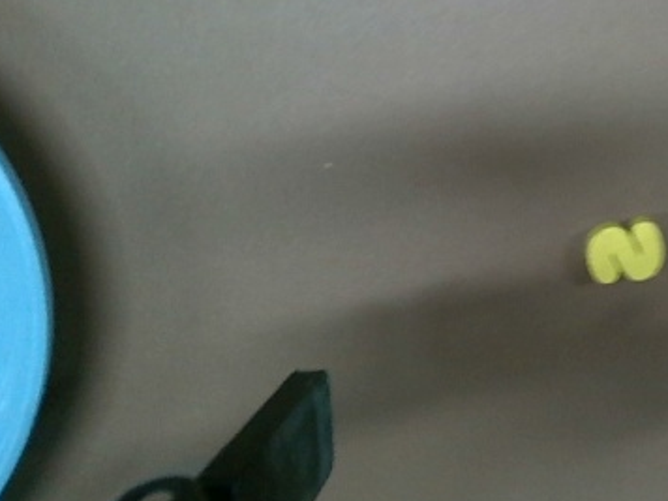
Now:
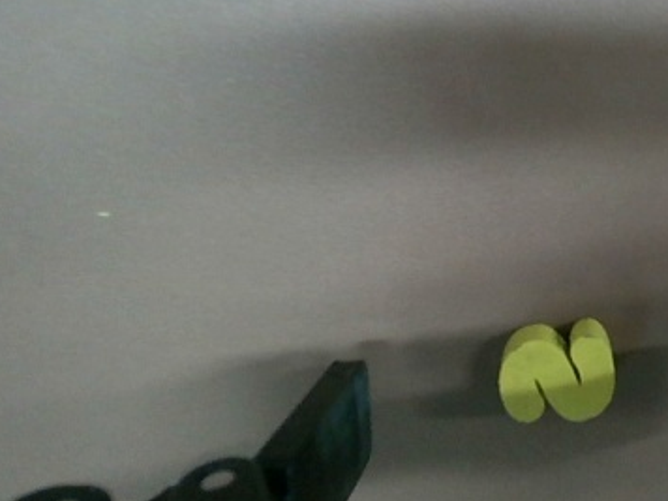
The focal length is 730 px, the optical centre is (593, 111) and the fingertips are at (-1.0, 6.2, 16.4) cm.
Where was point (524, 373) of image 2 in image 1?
[603, 250]
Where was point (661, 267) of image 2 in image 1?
out of view
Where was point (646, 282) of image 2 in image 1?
out of view
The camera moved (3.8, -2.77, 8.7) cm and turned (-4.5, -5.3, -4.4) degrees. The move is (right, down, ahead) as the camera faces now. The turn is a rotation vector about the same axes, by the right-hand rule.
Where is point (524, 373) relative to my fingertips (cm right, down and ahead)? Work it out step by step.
Same point in image 1: (603, 250)
Lens distortion: small
Without the rotation = (603, 250) rotated by (4.5, 5.3, 4.4) degrees = (662, 195)
Disparity in y = 195 - 373 = -178 px
Pixels from centre = 195 - 111 = 84 px
Depth = (focal length * move down - pixels from centre * move ahead) / disparity = (730 * (-2.77) - 84 * 8.7) / (-178) = (-2022.1 - 730.8) / (-178) = -2752.9 / (-178) = 15.5 cm
Right of the camera = (x - centre x) * depth / focal length = (524 - 593) * 15.5 / 730 = -1.5 cm
Down from the camera = (y - centre y) * depth / focal length = (373 - 111) * 15.5 / 730 = 5.6 cm
From the fingertips = (right, down, depth) - fingertips = (-1.5, 5.6, 15.5) - (-1.0, 6.2, 16.4) = (-0.5, -0.6, -0.9) cm
Between the fingers? yes
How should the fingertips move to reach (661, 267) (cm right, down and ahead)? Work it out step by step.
Same point in image 1: out of view, so can't triangulate
Estimated depth ≈ 15.8 cm
Right of the camera = (x - centre x) * depth / focal length = (661 - 593) * 15.8 / 730 = 1.5 cm
Down from the camera = (y - centre y) * depth / focal length = (267 - 111) * 15.8 / 730 = 3.4 cm
From the fingertips = (right, down, depth) - fingertips = (1.5, 3.4, 15.8) - (-1.0, 6.2, 16.4) = (2.5, -2.8, -0.6) cm
Between the fingers? no
